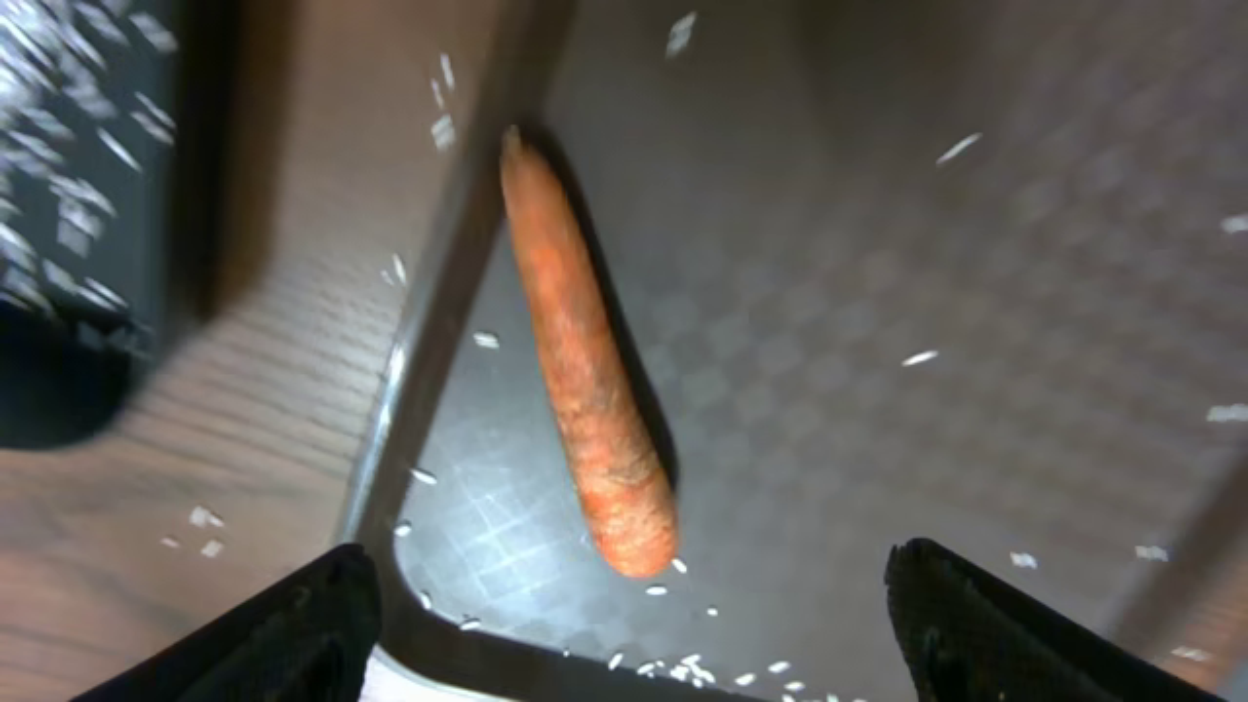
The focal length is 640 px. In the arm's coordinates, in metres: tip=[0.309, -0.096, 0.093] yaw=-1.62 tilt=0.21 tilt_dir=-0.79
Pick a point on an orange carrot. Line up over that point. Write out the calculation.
Orange carrot: pixel (609, 447)
Going straight down, the gripper lands at: (584, 389)
Offset right in the image ~ 0.007 m
Offset up in the image ~ -0.017 m
Image right, in the arm's axes = (cos(yaw), sin(yaw)) = (cos(-1.62), sin(-1.62)) = (-0.049, -0.999)
Image up, in the arm's axes = (-sin(yaw), cos(yaw)) = (0.999, -0.049)
Move = offset right * image right + offset up * image up = 0.007 * (-0.049, -0.999) + (-0.017) * (0.999, -0.049) = (-0.017, -0.006) m
Goal = tip + move = (0.309, -0.096) + (-0.017, -0.006) = (0.292, -0.102) m
Distance to move = sqrt((-0.017)**2 + (-0.006)**2) = 0.018 m
Lined up before the move (within 0.02 m)? 0.018 < 0.02, so yes
